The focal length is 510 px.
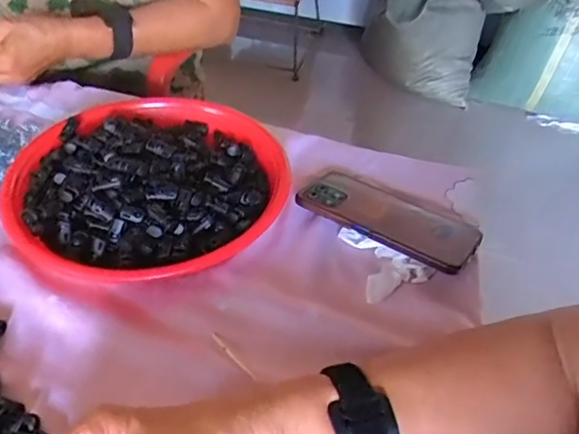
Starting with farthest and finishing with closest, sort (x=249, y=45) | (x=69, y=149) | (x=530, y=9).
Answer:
(x=249, y=45) > (x=530, y=9) > (x=69, y=149)

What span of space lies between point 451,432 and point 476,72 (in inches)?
59.27

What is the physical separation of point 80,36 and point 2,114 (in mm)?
133

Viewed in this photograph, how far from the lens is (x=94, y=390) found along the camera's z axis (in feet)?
1.17

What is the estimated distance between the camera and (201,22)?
2.332 feet

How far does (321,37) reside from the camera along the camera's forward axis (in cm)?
209.5

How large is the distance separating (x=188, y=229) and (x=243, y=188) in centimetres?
7.8

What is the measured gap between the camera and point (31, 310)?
0.39 meters

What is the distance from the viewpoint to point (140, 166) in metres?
0.46

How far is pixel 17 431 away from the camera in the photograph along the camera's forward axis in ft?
1.07

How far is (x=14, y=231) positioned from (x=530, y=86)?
1.60 meters

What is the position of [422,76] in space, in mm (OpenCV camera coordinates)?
(425, -449, 1643)

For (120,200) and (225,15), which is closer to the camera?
(120,200)

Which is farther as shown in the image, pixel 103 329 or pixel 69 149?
pixel 69 149

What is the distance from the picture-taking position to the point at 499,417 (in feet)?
0.99

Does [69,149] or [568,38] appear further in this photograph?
[568,38]

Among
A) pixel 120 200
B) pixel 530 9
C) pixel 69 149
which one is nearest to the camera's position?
pixel 120 200

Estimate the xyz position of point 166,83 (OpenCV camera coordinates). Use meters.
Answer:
(-0.175, -0.190, 0.731)

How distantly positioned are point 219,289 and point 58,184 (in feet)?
0.60

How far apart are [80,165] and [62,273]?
11.1cm

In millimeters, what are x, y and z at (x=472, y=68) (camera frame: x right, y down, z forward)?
(587, -477, 1643)

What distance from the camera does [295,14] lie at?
195.1 centimetres

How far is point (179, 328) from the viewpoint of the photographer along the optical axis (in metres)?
0.40
